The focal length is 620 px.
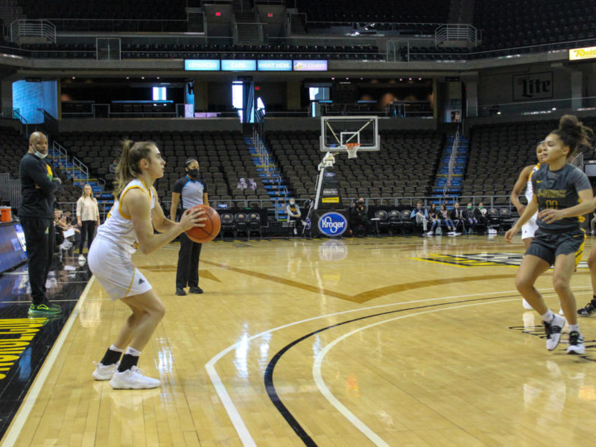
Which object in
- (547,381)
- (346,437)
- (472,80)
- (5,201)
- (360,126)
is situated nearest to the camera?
(346,437)

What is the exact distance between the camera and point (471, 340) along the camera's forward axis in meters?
5.46

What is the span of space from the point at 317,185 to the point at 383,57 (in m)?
10.8

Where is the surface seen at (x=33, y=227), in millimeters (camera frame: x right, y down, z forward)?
(-2910, 45, 6821)

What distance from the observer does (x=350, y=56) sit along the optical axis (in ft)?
98.1

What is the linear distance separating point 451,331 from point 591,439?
2776 mm

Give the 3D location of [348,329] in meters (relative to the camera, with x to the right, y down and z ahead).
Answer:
(0.48, 1.01, 5.92)

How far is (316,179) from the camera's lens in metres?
25.5

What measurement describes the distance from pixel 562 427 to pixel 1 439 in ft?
9.47

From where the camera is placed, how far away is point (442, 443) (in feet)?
10.0

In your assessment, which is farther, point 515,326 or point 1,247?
point 1,247

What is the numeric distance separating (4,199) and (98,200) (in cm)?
422

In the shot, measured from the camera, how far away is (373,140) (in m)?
25.0

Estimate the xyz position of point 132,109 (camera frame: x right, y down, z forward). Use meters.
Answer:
(-7.96, -5.52, 29.94)

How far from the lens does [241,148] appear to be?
28.3 metres

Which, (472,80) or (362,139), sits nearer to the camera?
(362,139)

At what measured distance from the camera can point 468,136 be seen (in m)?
32.4

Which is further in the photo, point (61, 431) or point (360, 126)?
point (360, 126)

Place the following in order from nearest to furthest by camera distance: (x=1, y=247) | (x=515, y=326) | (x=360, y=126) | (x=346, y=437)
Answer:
(x=346, y=437) → (x=515, y=326) → (x=1, y=247) → (x=360, y=126)

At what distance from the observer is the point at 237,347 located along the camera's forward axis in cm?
522

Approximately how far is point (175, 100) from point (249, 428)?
106 feet

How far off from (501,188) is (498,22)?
38.7ft

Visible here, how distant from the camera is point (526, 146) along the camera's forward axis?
28.4 meters
